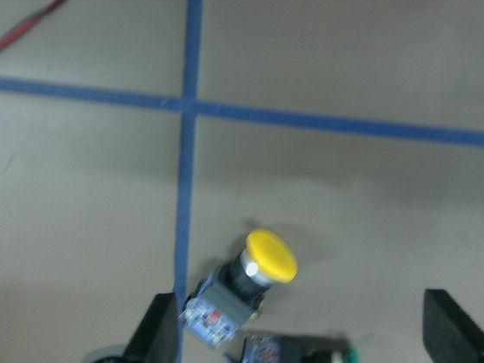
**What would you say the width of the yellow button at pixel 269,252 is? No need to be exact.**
4 cm

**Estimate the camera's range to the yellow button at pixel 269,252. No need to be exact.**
25 cm

